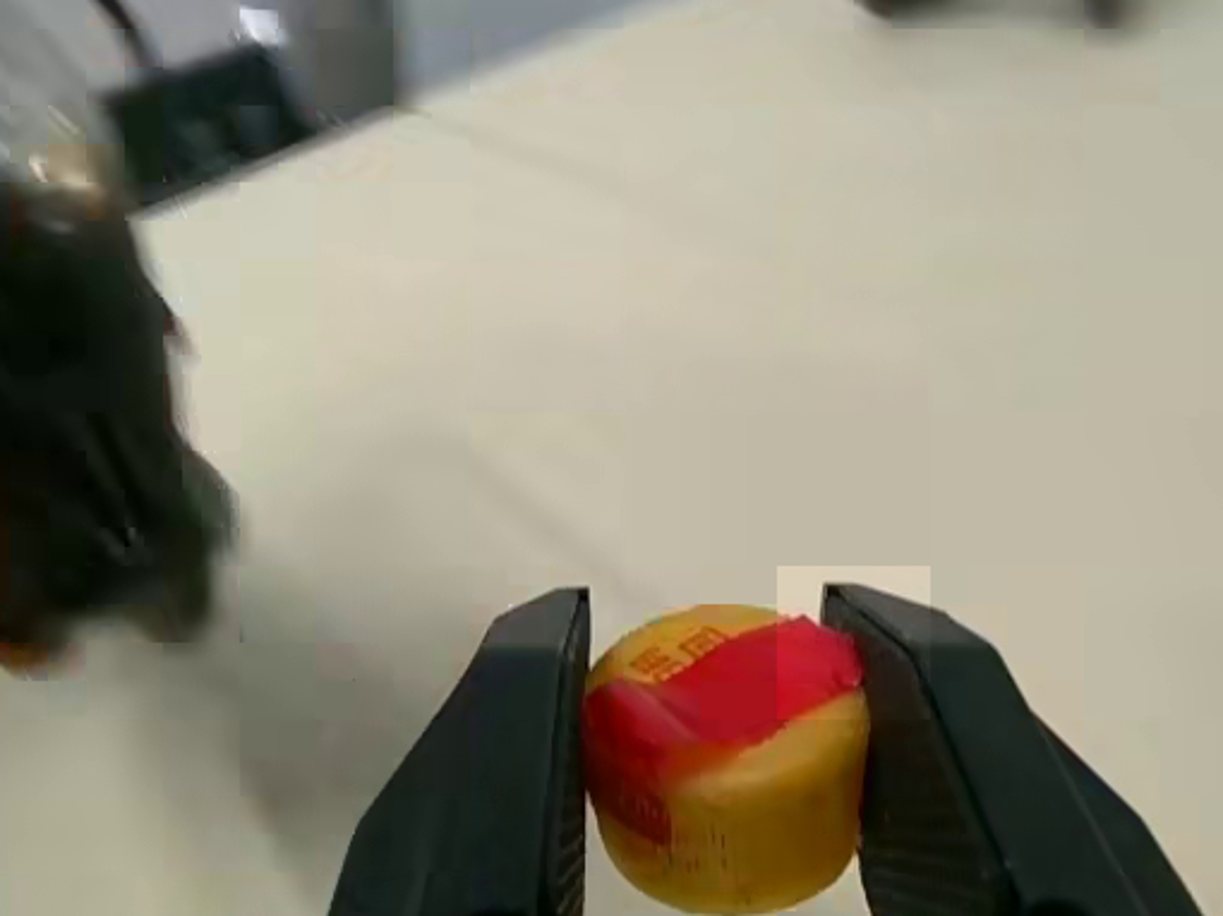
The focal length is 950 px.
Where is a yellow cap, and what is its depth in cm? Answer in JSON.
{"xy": [725, 756], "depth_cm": 7.6}
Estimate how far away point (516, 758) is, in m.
0.07
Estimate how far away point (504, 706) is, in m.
0.07
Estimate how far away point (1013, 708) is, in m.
0.07
